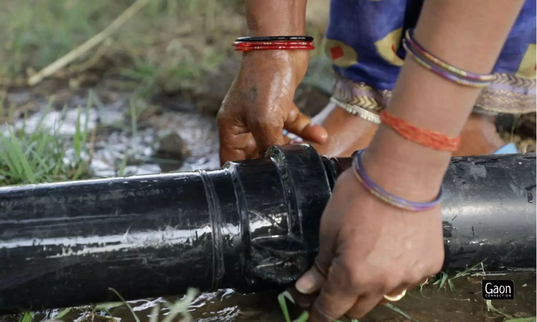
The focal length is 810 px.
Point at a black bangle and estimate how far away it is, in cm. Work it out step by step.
Position in the image: (275, 38)
Edges: (235, 39), (312, 38)
Span in pixels = √((312 - 235)² + (39 - 38)²) = 77 px
Real span ≈ 6.5 cm
Depth = focal length · real span / span in pixels = 810 · 6.5 / 77 = 68.4 cm
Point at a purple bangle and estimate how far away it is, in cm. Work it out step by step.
Position in the image: (387, 195)
Edges: (352, 166), (427, 210)
Span in pixels = √((427 - 352)² + (210 - 166)²) = 87 px
Real span ≈ 5.5 cm
Depth = focal length · real span / span in pixels = 810 · 5.5 / 87 = 51.2 cm
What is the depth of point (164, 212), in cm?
55.6
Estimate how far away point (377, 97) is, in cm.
78.4
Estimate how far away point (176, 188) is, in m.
0.567
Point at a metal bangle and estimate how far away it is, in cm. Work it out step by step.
Position in the image: (357, 111)
Edges: (330, 99), (380, 121)
Span in pixels = √((380 - 330)² + (121 - 99)²) = 55 px
Real span ≈ 5.2 cm
Depth = focal length · real span / span in pixels = 810 · 5.2 / 55 = 76.6 cm
